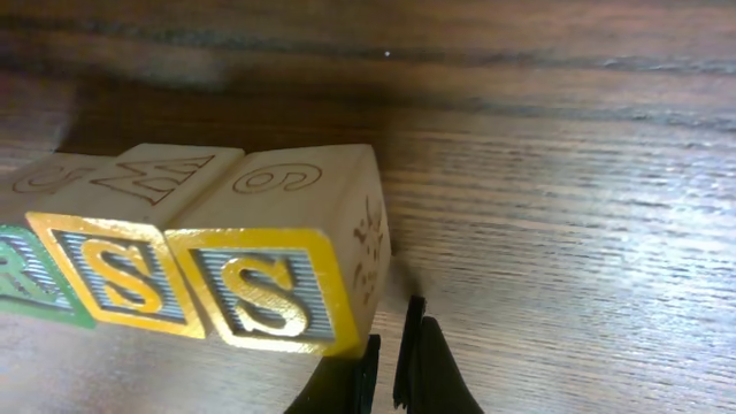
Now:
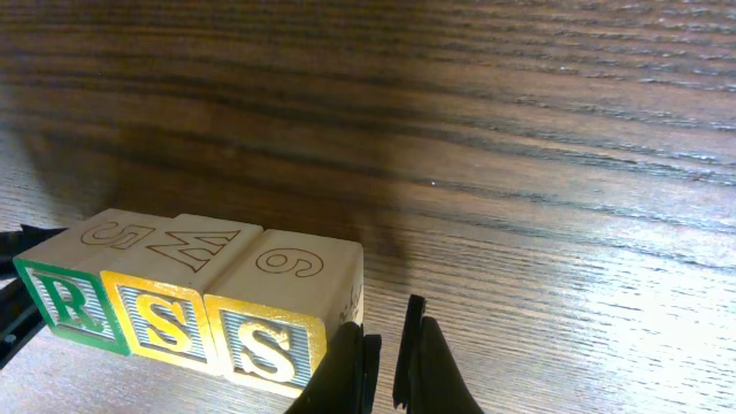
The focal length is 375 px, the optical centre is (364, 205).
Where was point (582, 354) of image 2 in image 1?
[590, 271]
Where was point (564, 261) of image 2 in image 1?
[565, 148]
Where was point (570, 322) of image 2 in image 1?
[575, 231]
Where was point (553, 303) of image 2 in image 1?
[552, 207]
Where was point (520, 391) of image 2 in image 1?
[516, 323]
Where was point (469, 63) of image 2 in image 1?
out of view
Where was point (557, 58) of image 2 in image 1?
out of view
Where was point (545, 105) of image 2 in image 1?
out of view
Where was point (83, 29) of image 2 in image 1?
out of view
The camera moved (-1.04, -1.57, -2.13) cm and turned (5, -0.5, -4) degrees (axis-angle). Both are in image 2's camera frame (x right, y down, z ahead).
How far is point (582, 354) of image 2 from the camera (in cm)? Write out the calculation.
In image 1: (590, 271)
Lens distortion: small
With the camera's turn undone = (590, 271) rotated by (-5, 0.5, 4) degrees = (593, 322)
Parallax in y = 322 − 354 = -32 px
Pixels from centre = 322 − 205 = 117 px
Depth = (focal length × move down − pixels from centre × move ahead) / parallax = (375 × (-1.57) − 117 × (-2.13)) / (-32) = (-588.75 − (-249.21)) / (-32) = -339.54 / (-32) = 10.6 cm
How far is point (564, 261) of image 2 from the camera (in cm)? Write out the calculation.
In image 1: (565, 148)
Lens distortion: small
With the camera's turn undone = (565, 148) rotated by (-5, 0.5, 4) degrees = (570, 195)
Parallax in y = 195 − 261 = -66 px
Pixels from centre = 195 − 205 = -10 px
Depth = (focal length × move down − pixels from centre × move ahead) / parallax = (375 × (-1.57) − (-10) × (-2.13)) / (-66) = (-588.75 − 21.3) / (-66) = -610.05 / (-66) = 9.2 cm
